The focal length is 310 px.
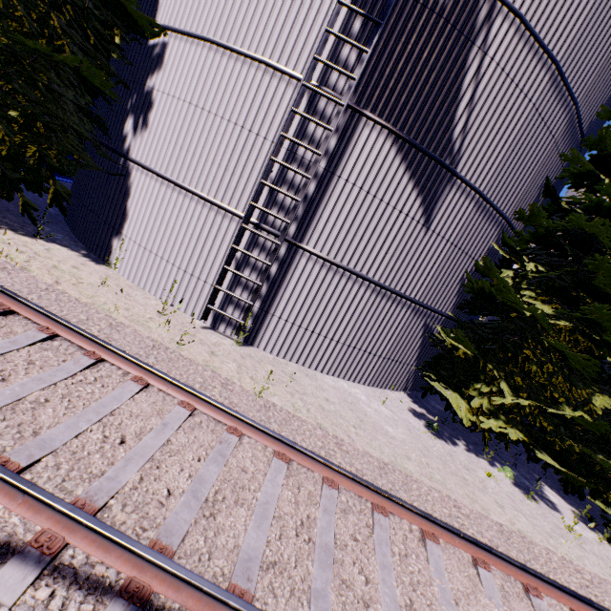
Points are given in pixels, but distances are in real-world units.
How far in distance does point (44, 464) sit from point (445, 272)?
340 inches

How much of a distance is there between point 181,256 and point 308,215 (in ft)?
10.7

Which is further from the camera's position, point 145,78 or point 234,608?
point 145,78

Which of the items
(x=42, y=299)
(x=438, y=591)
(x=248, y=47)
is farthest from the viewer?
(x=248, y=47)

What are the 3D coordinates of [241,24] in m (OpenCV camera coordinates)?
(-1.38, -6.00, 6.52)

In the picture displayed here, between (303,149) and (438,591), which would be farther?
(303,149)

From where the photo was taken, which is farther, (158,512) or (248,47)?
(248,47)

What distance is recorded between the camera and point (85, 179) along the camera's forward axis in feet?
29.7

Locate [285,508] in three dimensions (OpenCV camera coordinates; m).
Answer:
(-0.23, 2.42, 3.65)

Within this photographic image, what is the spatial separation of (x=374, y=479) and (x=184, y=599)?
330cm

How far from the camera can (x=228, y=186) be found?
7020mm

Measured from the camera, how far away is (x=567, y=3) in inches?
258

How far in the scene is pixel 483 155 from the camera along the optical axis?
7277mm

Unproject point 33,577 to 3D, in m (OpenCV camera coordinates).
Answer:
(-1.90, 1.90, 2.14)

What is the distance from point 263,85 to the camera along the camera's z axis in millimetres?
6555

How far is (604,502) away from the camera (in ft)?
26.2

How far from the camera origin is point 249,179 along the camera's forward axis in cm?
693

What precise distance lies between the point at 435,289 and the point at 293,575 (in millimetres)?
7274

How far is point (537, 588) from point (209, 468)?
4.73m

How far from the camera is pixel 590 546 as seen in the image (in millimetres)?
6418

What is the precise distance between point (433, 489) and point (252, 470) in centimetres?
372

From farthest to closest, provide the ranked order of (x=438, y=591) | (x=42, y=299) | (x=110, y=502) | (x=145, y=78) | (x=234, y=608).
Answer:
1. (x=145, y=78)
2. (x=42, y=299)
3. (x=438, y=591)
4. (x=110, y=502)
5. (x=234, y=608)

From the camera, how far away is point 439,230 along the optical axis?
768 centimetres
